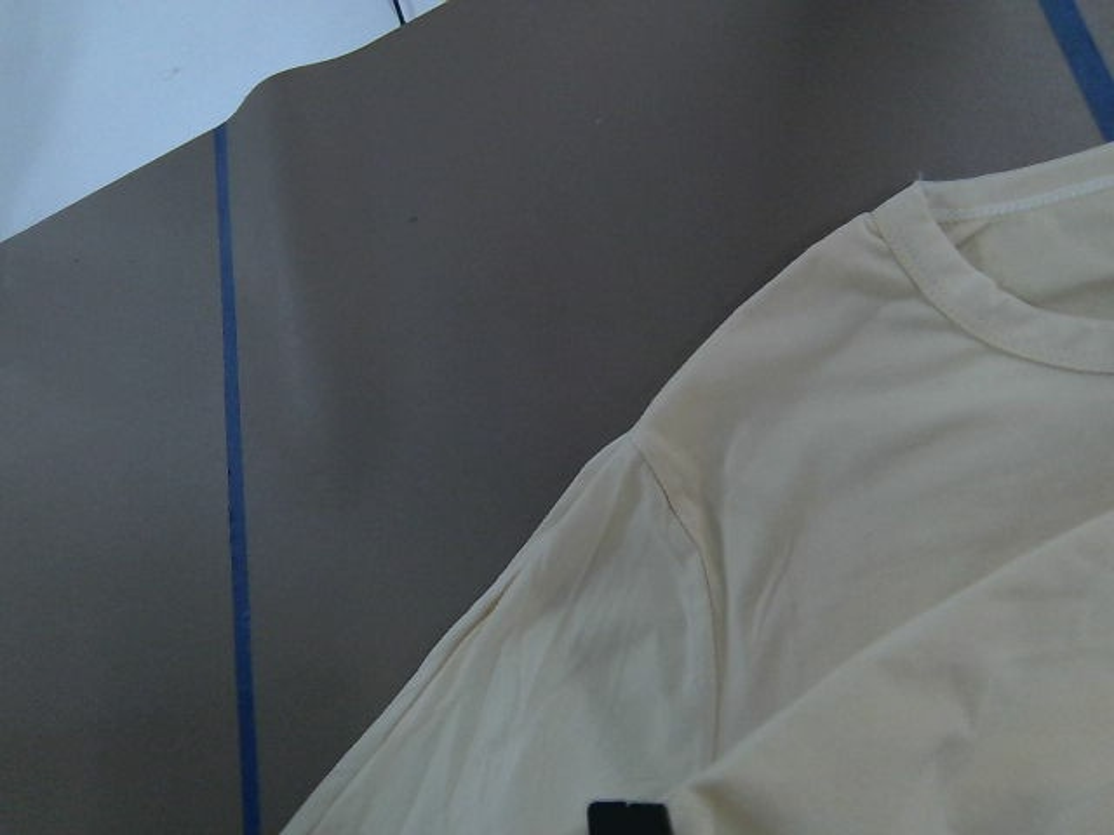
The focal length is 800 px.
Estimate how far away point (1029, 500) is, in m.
0.259
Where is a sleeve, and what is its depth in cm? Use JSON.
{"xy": [566, 696], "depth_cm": 30.8}
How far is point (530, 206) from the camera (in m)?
0.367
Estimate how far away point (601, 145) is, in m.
0.358
